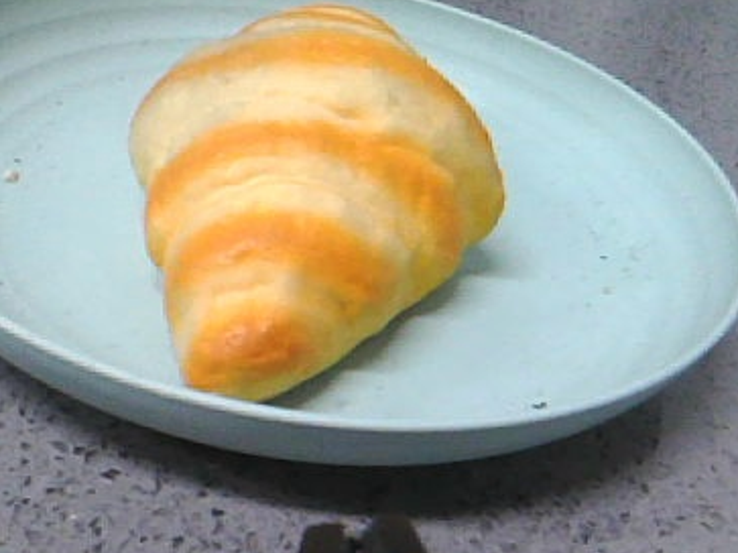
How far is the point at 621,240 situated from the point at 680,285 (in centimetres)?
2.9

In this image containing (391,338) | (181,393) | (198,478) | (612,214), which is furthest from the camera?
(612,214)

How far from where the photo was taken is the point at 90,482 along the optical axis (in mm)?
172

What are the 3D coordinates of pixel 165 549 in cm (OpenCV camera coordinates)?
(-3.4, 4.5, 16.4)

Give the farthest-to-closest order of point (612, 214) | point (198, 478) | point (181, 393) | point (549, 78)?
1. point (549, 78)
2. point (612, 214)
3. point (198, 478)
4. point (181, 393)

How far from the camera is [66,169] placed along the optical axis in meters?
0.248

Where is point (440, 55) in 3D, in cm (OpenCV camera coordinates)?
(2.2, -6.8, 31.3)

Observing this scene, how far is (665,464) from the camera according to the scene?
0.202 metres

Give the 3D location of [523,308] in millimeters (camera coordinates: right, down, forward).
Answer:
(36, 7, 234)

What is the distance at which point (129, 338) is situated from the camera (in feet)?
0.665

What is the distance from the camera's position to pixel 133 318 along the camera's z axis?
208 mm

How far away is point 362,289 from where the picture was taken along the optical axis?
0.640 feet

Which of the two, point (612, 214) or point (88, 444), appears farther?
point (612, 214)

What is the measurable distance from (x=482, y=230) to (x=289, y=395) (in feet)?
0.209

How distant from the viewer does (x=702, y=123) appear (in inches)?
13.73

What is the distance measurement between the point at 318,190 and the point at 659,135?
120 millimetres

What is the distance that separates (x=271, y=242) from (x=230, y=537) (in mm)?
55

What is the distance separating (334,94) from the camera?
0.206 metres

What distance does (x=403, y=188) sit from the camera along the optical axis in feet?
0.676

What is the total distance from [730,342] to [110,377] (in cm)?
15.5

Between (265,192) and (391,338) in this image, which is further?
(391,338)

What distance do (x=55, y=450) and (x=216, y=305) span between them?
0.038 metres

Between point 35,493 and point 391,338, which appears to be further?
point 391,338
